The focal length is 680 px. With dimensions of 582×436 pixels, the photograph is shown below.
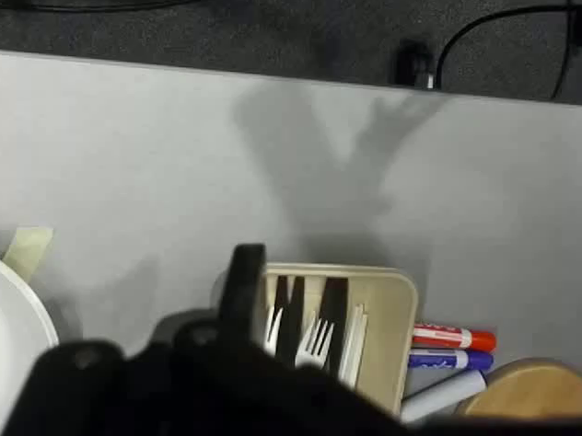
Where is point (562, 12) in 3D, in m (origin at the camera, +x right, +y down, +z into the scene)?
(0.563, -0.428, 1.363)

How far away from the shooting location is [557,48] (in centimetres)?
138.5

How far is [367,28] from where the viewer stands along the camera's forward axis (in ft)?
4.231

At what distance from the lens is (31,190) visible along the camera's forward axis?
499 millimetres

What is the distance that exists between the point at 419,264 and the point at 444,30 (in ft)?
2.852

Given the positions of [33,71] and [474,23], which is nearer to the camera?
[33,71]

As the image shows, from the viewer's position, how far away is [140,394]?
0.372 feet

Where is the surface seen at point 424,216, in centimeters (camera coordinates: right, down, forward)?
(11.4, -0.1, 57.3)

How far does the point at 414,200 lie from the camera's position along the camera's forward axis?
56.6cm

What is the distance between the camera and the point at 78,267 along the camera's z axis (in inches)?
20.64

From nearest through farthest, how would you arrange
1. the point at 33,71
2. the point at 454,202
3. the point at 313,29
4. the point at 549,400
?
the point at 33,71 → the point at 454,202 → the point at 549,400 → the point at 313,29

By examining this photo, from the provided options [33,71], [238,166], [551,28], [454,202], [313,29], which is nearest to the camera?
[33,71]

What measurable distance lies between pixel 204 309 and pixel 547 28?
111.3 centimetres

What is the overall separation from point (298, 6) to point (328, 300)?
833 mm

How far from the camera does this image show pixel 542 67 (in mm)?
1391

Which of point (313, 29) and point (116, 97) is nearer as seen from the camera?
point (116, 97)

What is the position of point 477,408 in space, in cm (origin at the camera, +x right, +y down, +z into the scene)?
(17.3, 17.6, 63.0)

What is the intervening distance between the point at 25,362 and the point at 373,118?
32.9 centimetres

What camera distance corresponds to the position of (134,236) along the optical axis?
52.6cm

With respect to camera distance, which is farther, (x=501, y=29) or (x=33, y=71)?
(x=501, y=29)

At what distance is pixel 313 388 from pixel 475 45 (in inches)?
53.47

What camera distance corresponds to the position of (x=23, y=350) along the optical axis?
20.76 inches

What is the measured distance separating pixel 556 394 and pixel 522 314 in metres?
0.088
